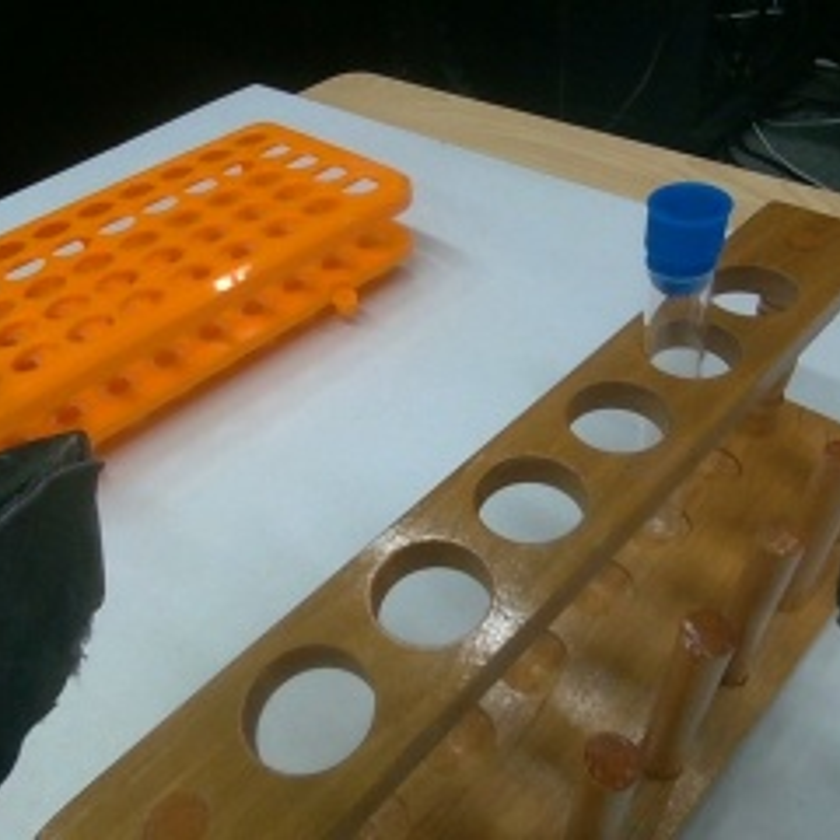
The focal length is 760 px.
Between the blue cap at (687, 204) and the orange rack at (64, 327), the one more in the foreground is the blue cap.
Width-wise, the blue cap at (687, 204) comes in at 1.4 centimeters.
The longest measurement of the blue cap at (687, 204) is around 2.3 centimeters.
